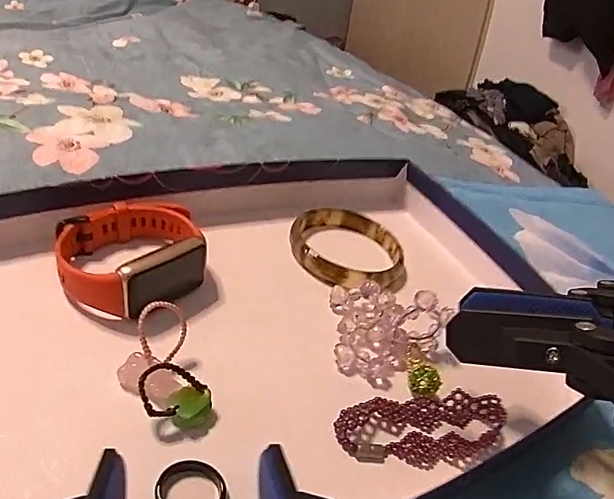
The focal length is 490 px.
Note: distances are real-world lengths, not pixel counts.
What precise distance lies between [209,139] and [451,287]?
336 millimetres

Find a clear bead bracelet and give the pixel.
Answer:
(375,329)

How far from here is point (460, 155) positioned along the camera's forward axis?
724mm

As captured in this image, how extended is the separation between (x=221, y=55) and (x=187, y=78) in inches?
7.84

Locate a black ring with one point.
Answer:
(191, 494)

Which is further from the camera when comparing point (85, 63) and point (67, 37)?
point (67, 37)

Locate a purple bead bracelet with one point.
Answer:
(419, 427)

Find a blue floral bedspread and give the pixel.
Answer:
(67,88)

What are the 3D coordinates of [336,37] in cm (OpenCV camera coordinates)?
(21.9, -119.1, 258.1)

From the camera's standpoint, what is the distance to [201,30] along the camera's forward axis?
1.119 meters

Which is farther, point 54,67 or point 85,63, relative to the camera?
point 85,63

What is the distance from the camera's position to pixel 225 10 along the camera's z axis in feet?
4.507

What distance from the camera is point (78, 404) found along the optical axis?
0.149 m

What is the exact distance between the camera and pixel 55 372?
15.8 cm

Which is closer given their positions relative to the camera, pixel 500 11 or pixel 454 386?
pixel 454 386

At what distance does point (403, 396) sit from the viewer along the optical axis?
191 millimetres

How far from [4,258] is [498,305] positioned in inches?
8.45

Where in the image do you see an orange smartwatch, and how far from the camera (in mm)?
(133, 273), 175 mm

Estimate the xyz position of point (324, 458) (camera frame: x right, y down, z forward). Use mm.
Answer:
(8, 71, 159)

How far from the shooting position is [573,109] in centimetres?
153.8

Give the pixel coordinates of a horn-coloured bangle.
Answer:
(346, 245)

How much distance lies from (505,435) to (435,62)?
217.7 centimetres

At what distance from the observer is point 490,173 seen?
0.699 m
